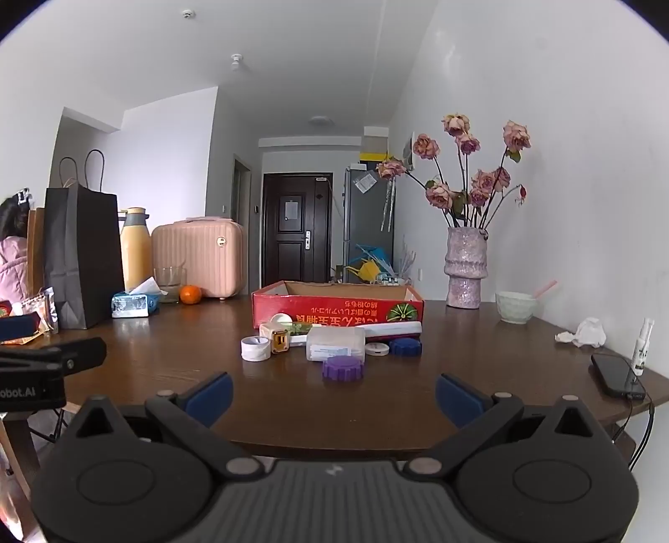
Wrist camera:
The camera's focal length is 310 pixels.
From the viewpoint of this photo, the point at x=197, y=143 is 272 cm away.
Going straight from the point at x=167, y=175 to the point at x=422, y=52 covers 272 cm.
The distance from the camera to the point at x=484, y=469 is 5 cm.
